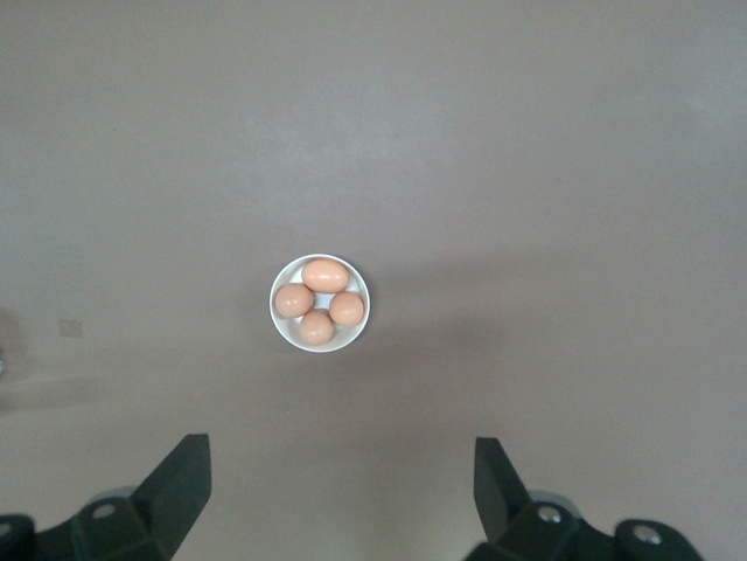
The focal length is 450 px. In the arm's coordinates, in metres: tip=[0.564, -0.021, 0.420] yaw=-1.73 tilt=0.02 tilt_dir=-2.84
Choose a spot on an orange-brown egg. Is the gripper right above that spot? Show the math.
Orange-brown egg: at (346, 306)
Where the gripper would land: (360, 288)
Error right in the picture ≈ -0.018 m
Error up in the picture ≈ -0.021 m
Picture right, in the arm's axes = (cos(yaw), sin(yaw)) = (cos(-1.73), sin(-1.73)) = (-0.159, -0.987)
Picture up, in the arm's axes = (-sin(yaw), cos(yaw)) = (0.987, -0.159)
Move = error right * picture right + error up * picture up = -0.018 * (-0.159, -0.987) + (-0.021) * (0.987, -0.159) = (-0.018, 0.021) m
Target = tip + move = (0.564, -0.021) + (-0.018, 0.021) = (0.546, 0.000) m
Distance to move = sqrt((-0.018)^2 + 0.021^2) = 0.028 m
Lined up (within 0.02 m)? 0.028 >= 0.02, so no
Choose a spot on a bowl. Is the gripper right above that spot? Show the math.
Bowl: at (288, 327)
Where the gripper would land: (360, 288)
Error right in the picture ≈ -0.089 m
Error up in the picture ≈ -0.049 m
Picture right, in the arm's axes = (cos(yaw), sin(yaw)) = (cos(-1.73), sin(-1.73)) = (-0.159, -0.987)
Picture up, in the arm's axes = (-sin(yaw), cos(yaw)) = (0.987, -0.159)
Move = error right * picture right + error up * picture up = -0.089 * (-0.159, -0.987) + (-0.049) * (0.987, -0.159) = (-0.034, 0.096) m
Target = tip + move = (0.564, -0.021) + (-0.034, 0.096) = (0.530, 0.075) m
Distance to move = sqrt((-0.034)^2 + 0.096^2) = 0.102 m
Lined up (within 0.02 m)? 0.102 >= 0.02, so no
